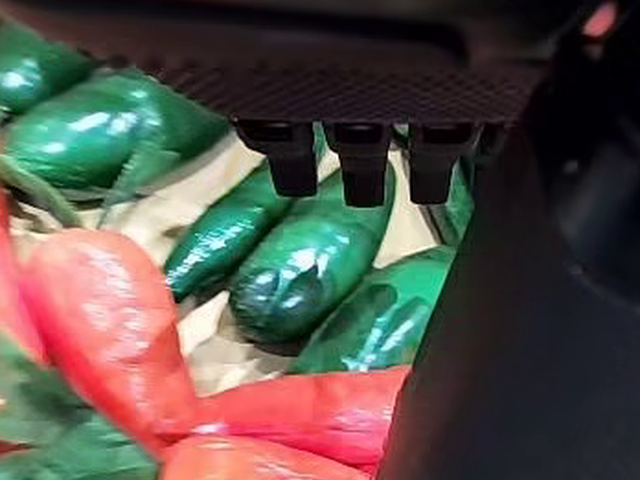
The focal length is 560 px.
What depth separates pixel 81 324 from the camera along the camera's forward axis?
6.88 inches

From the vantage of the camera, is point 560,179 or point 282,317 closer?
point 560,179

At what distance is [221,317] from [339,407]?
0.258 feet

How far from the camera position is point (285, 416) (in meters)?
0.16

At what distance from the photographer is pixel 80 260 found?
19.3cm

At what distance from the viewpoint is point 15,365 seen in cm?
14.7

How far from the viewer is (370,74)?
64 millimetres

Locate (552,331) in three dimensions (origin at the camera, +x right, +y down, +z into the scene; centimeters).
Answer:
(2.1, 0.8, 4.7)

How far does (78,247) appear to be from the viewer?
19.6 cm

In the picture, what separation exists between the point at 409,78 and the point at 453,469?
45mm

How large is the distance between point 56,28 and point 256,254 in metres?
0.18

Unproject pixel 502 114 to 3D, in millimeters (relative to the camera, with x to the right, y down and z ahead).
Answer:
(25, -17, 73)

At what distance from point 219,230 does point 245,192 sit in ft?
0.09

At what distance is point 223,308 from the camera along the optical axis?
231mm

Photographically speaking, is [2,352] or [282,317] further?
[282,317]

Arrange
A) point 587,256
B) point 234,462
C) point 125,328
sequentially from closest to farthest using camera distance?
point 587,256
point 234,462
point 125,328

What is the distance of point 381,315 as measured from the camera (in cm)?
22.6

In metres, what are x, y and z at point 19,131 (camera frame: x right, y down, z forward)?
(-0.113, -0.041, 0.233)

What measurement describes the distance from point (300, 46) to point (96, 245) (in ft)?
0.53

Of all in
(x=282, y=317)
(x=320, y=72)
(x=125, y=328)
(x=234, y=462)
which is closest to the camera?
(x=320, y=72)

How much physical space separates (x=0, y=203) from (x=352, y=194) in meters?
0.13

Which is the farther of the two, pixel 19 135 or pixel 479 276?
pixel 19 135

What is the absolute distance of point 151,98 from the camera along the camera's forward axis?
10.27 inches
